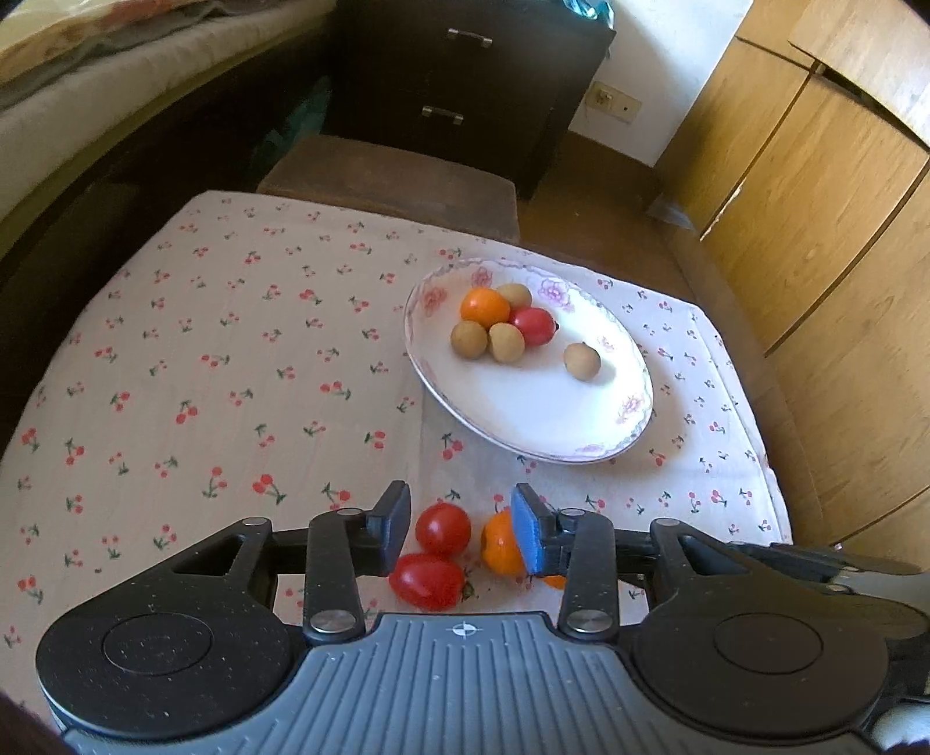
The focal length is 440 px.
### Report the depth value at the brown fruit at (508, 344). [inches] No need to be exact.
12

### The orange fruit at (486, 308) and the white plate at (528, 407): distance? [inches] No need to be exact.
3

### Which object lies further away from the lens, the red fruit at (424, 580) or the white plate?
white plate

